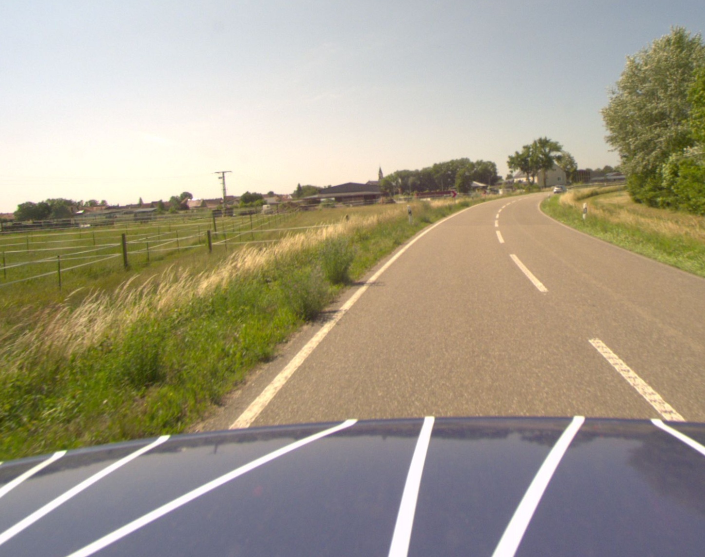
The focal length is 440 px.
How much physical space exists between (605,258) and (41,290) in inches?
839

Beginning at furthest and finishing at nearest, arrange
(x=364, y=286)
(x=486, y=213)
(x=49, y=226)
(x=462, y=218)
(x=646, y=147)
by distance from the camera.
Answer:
(x=49, y=226), (x=646, y=147), (x=486, y=213), (x=462, y=218), (x=364, y=286)

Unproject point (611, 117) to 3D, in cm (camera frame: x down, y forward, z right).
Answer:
(-1251, 3066, 2077)

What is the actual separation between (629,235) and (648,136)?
21.8 m

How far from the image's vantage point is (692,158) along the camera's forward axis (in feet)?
76.8

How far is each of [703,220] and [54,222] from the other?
9796 centimetres

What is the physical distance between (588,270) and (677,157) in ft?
78.2

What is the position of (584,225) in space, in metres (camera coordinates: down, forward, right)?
(-1.91, 15.48, 8.92)

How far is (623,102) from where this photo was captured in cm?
3046

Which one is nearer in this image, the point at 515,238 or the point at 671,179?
the point at 515,238

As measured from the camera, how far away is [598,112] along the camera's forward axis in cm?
3420

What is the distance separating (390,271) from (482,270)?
6.25 ft

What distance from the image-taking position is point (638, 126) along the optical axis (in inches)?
1105

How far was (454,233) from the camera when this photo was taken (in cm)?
1628

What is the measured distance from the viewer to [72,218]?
294ft

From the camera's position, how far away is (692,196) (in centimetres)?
2181

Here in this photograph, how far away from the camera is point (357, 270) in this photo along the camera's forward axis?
30.5 feet

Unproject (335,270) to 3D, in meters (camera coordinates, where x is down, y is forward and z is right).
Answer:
(-0.16, 7.65, -0.20)

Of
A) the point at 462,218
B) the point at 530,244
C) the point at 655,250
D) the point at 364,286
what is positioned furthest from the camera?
the point at 462,218

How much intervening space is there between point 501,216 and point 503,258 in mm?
15565

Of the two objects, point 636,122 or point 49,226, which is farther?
point 49,226

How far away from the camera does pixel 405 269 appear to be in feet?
31.2

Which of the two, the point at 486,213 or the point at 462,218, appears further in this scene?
the point at 486,213
